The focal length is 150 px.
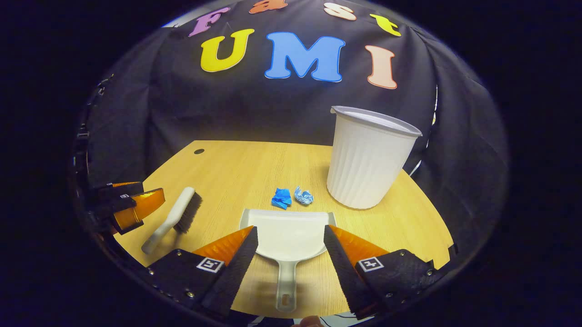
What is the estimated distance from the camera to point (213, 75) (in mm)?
463

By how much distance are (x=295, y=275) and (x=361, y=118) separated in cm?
34.1

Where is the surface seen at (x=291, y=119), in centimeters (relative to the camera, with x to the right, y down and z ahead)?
(-0.4, -23.9, 61.5)

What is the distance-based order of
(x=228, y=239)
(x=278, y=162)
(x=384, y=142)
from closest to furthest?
(x=228, y=239)
(x=384, y=142)
(x=278, y=162)

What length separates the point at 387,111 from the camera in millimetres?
542

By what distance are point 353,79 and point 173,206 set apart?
2.575 ft

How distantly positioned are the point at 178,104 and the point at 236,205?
70.2 cm

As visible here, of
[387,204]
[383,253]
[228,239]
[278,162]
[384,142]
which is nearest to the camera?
[383,253]

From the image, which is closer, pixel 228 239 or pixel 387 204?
pixel 228 239

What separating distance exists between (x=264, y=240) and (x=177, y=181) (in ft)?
1.283

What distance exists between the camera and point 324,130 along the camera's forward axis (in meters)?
0.638

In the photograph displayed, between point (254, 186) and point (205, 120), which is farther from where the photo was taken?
point (205, 120)

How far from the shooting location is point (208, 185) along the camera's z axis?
404 millimetres

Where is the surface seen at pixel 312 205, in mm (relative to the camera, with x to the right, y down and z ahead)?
(53, 114, 369)

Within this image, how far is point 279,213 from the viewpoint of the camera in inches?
13.25

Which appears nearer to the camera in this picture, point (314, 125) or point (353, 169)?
point (353, 169)

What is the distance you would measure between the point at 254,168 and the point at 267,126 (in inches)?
10.23

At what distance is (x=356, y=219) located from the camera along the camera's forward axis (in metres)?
0.323

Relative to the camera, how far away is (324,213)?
13.24 inches

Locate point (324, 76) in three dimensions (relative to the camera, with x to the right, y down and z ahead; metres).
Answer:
(0.135, -0.424, 0.477)

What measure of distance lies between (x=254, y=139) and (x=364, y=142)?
1.817ft

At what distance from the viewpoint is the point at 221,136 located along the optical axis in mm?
671

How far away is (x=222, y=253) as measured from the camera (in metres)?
0.083
